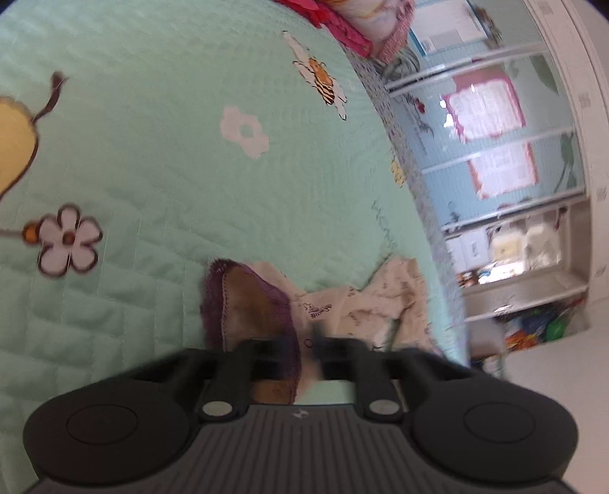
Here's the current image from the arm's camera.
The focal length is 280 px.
1. At what distance from the camera does pixel (146, 66) appear? Report lengths in millimetres. Leave out the unit.
147
2. Checking: how far is pixel (484, 221) from my camera right now? Report lengths in millimetres. Leave out the unit.
2105
3. What's the distance to pixel (364, 57) from the camera position? Report lengths in millimetres. Leave out the unit.
1030
4. I'd like to know the distance between pixel (391, 272) and pixel (372, 76). Report lengths in millimetres. Leave out the unit.
1030
5. Between pixel (152, 392) and pixel (139, 274), what's closest to the camera?
pixel (152, 392)
6. In this picture, how far from the camera is pixel (391, 272)? Report lengths in millimetres. Leave out the unit.
430
7. Tell me if pixel (372, 76) is nearer to the camera than 500 millimetres.
nope
